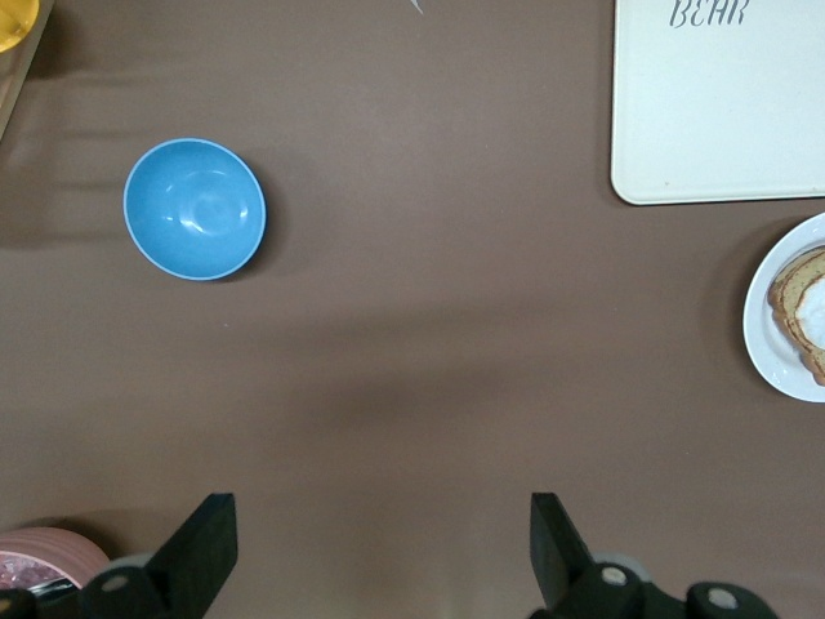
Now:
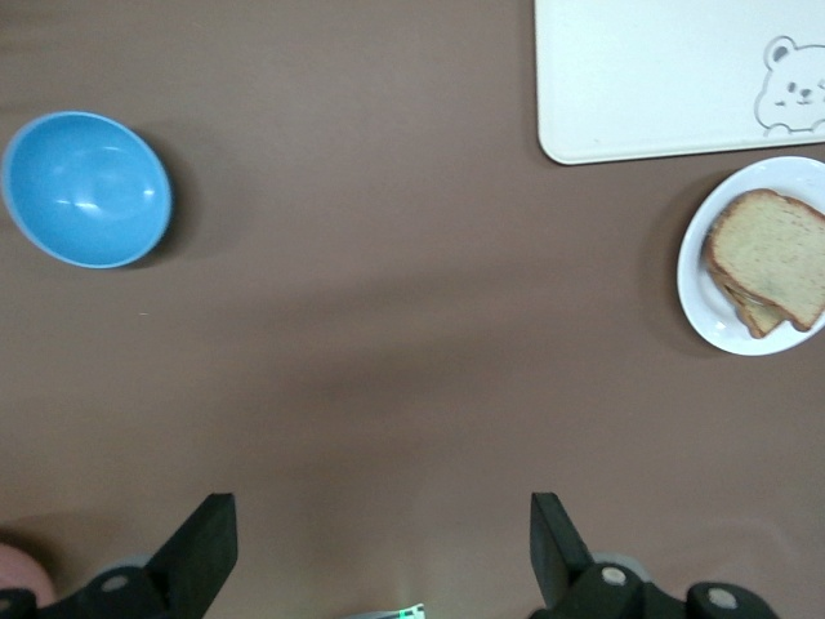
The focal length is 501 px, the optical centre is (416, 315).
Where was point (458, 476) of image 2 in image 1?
[511, 503]
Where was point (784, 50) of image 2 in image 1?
out of view
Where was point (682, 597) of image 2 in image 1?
on the gripper
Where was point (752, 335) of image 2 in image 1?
[817, 382]
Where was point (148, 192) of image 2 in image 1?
[244, 213]
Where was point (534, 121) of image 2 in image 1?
[607, 162]
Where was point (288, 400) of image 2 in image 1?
[353, 416]
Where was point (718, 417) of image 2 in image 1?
[780, 463]
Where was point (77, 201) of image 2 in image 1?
[182, 219]
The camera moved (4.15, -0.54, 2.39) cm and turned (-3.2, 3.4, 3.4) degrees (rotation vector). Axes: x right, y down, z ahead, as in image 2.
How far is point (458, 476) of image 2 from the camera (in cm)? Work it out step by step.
In image 1: (511, 503)
Lens distortion: small
Corrected for the turn = (511, 503) rotated by (3.2, -3.4, -3.4) degrees = (489, 465)
Disparity in x = 489 − 458 = 31 px
Pixels from centre = 489 − 416 = 73 px
Depth = (focal length × move right − pixels from centre × move ahead) / disparity = (501 × 4.15 − 73 × 2.39) / 31 = (2079.15 − 174.47) / 31 = 1904.68 / 31 = 61.4 cm
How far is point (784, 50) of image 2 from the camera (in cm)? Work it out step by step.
In image 1: out of view, so can't triangulate
Estimated depth ≈ 52.3 cm
